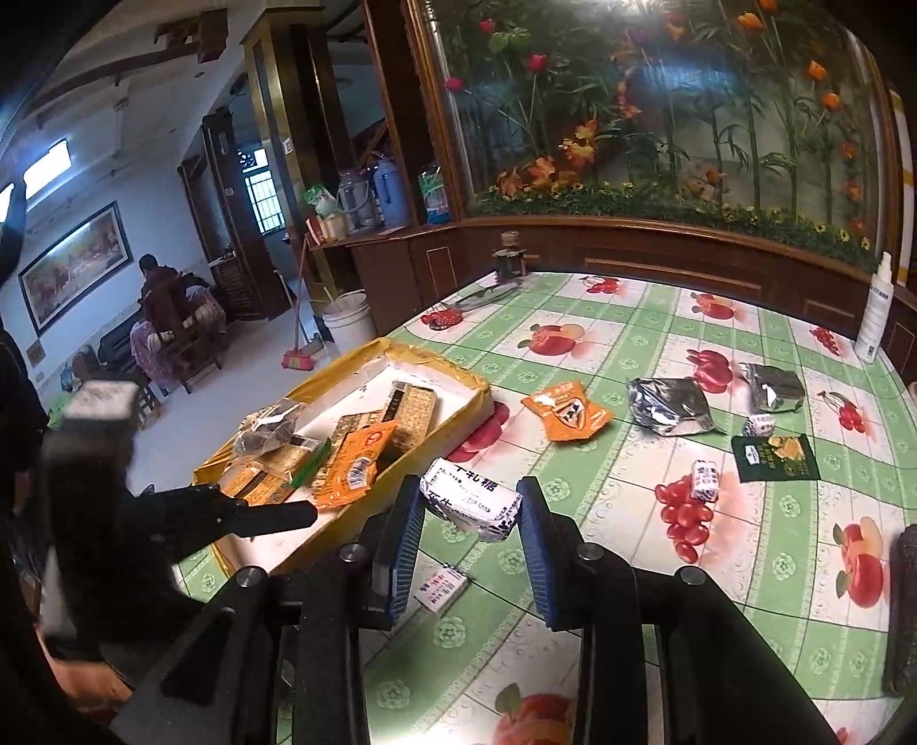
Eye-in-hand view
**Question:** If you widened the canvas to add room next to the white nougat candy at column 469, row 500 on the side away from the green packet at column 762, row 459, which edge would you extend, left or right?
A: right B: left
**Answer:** B

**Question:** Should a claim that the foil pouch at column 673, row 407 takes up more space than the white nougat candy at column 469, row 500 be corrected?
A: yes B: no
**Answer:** B

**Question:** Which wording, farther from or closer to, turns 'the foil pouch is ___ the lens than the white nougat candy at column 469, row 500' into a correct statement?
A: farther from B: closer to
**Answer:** A

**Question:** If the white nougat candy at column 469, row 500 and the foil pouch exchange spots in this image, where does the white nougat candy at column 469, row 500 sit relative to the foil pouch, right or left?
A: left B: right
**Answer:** B

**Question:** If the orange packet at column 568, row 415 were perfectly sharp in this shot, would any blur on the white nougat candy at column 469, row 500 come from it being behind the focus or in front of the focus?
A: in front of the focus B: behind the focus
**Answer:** A

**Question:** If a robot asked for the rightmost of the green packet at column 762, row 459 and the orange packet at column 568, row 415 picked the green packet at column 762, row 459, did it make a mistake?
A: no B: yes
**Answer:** A

